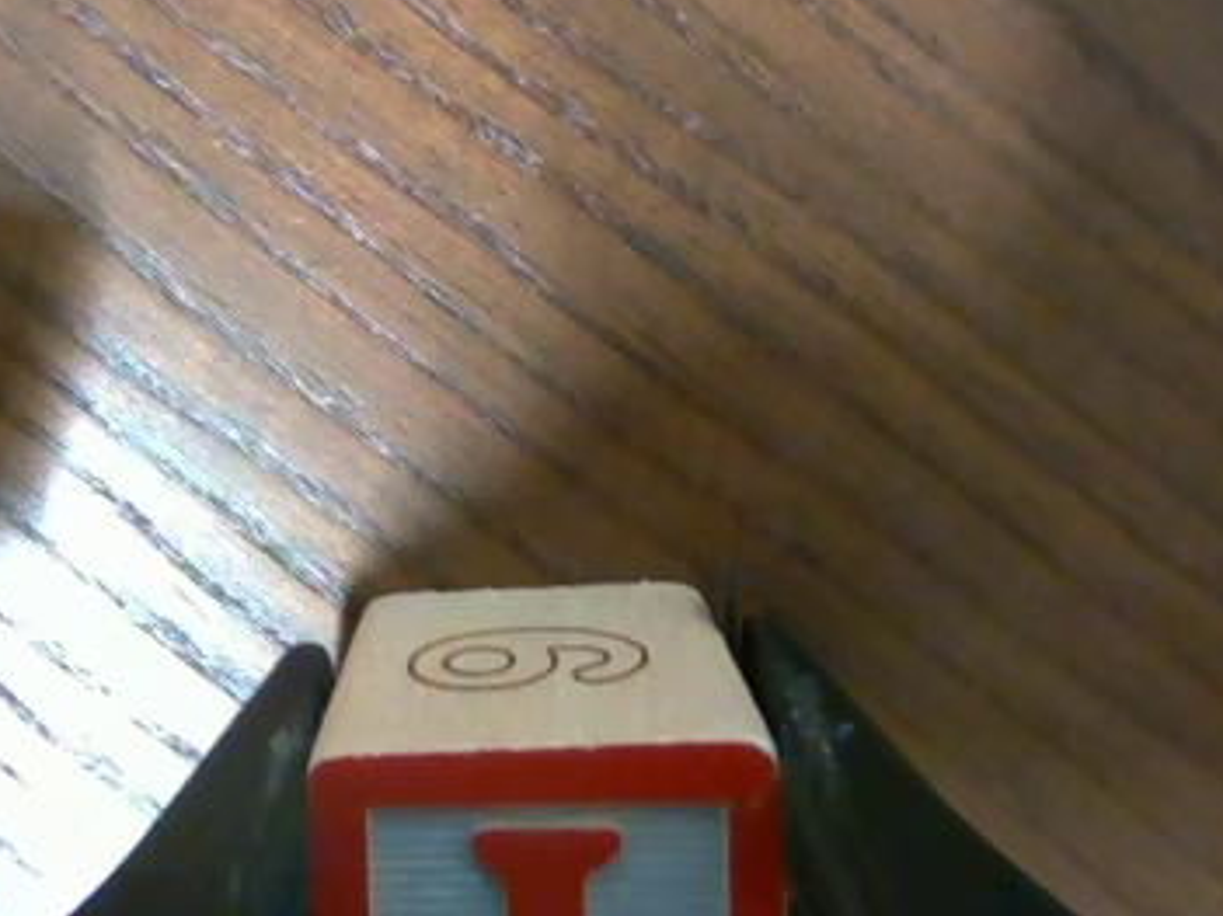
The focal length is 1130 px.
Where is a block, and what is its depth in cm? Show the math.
Location: (545, 795)
Opposite edges: (311, 766), (775, 766)
Size in pixels = 775 - 311 = 464 px
Actual size ≈ 2.9 cm
Distance = focal length · actual size / size in pixels = 1130 · 2.9 / 464 = 7.1 cm
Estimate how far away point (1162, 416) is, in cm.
9.7
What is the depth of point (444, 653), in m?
0.085
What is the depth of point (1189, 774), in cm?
10.0
